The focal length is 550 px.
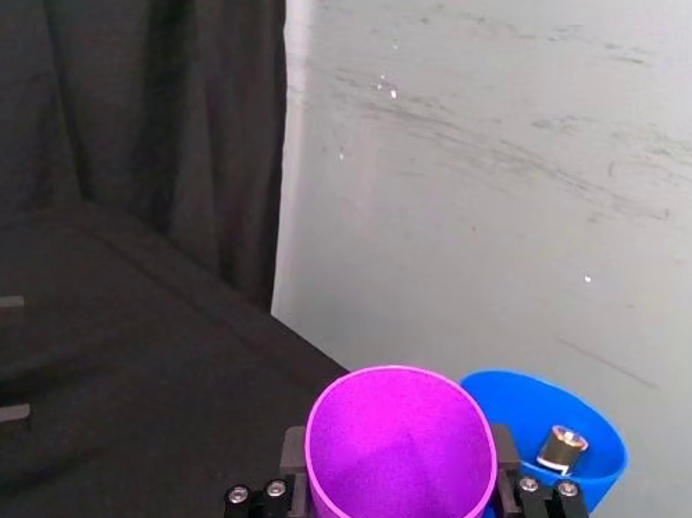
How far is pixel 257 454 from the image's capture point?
405mm

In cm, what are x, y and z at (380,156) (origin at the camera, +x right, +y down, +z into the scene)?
(5.0, -14.9, 79.5)

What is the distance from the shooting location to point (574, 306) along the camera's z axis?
25.29 inches

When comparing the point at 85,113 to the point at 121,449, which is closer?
the point at 121,449

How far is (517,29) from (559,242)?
24.3 cm

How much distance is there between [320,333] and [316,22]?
529 mm

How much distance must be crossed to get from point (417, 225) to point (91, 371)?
0.471 m

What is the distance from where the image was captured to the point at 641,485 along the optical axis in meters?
0.642

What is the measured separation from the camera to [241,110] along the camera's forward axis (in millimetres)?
830

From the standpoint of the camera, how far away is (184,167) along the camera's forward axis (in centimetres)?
84.5

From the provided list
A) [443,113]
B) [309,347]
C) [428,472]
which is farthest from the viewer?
[443,113]

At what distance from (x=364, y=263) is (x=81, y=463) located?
55.8cm

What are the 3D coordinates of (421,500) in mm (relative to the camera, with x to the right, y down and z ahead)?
(24, 77, 172)

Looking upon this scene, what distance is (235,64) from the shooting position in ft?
2.614

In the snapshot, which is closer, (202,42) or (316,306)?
(202,42)

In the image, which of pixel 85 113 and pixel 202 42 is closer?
pixel 85 113

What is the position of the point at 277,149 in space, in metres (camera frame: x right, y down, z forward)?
(-0.108, -0.173, 0.866)

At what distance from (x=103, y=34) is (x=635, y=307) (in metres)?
0.711

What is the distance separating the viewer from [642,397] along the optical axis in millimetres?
613

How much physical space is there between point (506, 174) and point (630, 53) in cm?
18.3

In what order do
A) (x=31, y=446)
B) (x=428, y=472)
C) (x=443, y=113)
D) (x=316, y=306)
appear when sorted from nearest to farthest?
(x=428, y=472)
(x=31, y=446)
(x=443, y=113)
(x=316, y=306)

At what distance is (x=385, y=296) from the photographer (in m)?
0.865

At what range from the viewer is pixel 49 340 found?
0.497 metres
